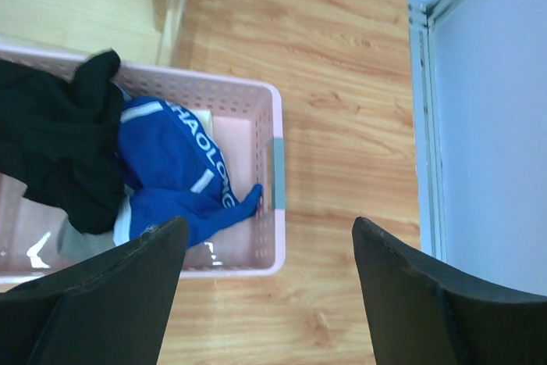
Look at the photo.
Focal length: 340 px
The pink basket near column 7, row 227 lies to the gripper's left.
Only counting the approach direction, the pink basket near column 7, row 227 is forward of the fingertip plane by 4 in.
